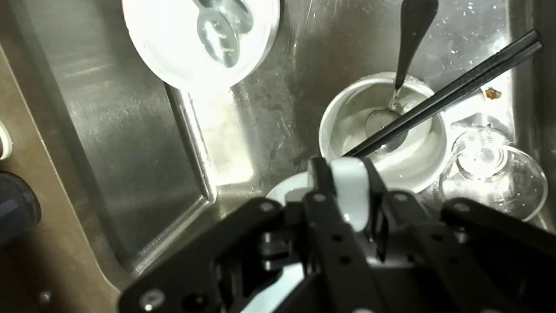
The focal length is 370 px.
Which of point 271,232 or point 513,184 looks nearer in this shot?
point 271,232

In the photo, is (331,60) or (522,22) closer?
(522,22)

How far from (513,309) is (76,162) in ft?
1.163

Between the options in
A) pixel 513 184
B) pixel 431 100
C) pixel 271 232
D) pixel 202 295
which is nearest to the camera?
pixel 202 295

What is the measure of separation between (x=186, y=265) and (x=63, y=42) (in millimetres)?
324

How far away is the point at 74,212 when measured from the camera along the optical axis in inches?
13.21

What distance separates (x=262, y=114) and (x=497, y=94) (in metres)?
0.242

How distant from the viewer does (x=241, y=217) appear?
11.8cm

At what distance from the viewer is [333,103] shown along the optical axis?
1.051 ft

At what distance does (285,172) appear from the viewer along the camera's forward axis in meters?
0.457

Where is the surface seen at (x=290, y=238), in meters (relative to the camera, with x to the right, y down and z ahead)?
(0.004, 0.028, 0.124)

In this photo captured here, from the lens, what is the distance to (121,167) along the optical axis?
1.264 ft

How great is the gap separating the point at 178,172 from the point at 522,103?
14.82 inches

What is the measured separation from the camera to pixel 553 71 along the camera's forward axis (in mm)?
302

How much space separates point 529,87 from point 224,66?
0.953ft

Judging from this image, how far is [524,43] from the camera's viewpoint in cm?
24.7

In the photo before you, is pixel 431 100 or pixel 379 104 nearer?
pixel 431 100

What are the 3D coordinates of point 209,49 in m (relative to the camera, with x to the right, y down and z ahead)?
(-0.074, -0.114, 0.392)

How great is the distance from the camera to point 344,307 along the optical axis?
0.074 m

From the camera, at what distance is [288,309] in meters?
0.083

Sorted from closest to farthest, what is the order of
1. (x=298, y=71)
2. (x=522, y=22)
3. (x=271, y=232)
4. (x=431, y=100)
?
(x=271, y=232) < (x=431, y=100) < (x=522, y=22) < (x=298, y=71)

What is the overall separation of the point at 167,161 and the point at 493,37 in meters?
0.366

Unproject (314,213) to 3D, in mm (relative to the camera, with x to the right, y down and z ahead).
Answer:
(11, 18, 115)
